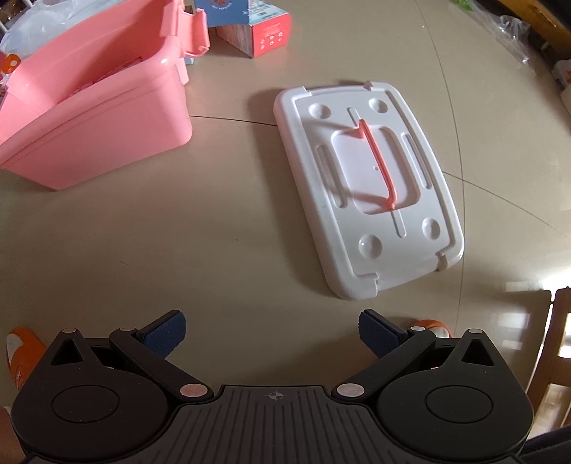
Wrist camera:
Input: what is distance of the floor seen at (213, 250) to the camera
Output: around 293 millimetres
Input: Checking: how far is the point at (325, 372) from my camera right now?
Output: around 274 millimetres
Input: Give me the range from the camera to the point at (460, 293).
Output: around 289 millimetres
Input: Find the real distance, not the image one, between the floor seen at (213, 250) and the white lid seen at (367, 192).
Output: around 187 millimetres
Input: Depth to the point at (454, 153), please.
Output: around 320 millimetres
Input: depth of the white lid seen at (367, 192)
Output: around 290 millimetres
